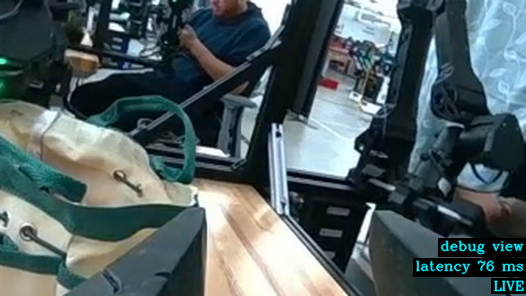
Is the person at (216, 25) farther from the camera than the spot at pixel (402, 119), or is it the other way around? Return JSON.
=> {"estimate": "person at (216, 25)"}
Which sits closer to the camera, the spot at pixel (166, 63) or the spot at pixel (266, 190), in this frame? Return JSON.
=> {"estimate": "spot at pixel (266, 190)"}
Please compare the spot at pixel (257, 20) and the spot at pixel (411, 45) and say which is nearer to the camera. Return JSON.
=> {"estimate": "spot at pixel (411, 45)"}
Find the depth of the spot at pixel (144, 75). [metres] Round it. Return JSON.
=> {"estimate_m": 1.9}
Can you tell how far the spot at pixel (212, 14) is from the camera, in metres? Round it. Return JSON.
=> {"estimate_m": 2.1}
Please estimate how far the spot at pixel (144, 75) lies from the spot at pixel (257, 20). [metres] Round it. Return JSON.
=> {"estimate_m": 0.6}
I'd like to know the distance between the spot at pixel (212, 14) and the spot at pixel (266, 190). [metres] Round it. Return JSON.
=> {"estimate_m": 1.5}
